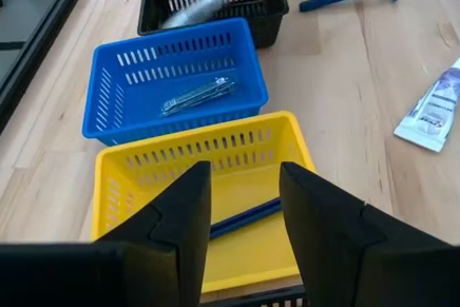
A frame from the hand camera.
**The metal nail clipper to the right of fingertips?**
no

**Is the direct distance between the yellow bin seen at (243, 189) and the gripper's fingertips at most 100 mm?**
no

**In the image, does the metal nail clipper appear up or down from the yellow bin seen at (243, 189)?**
up

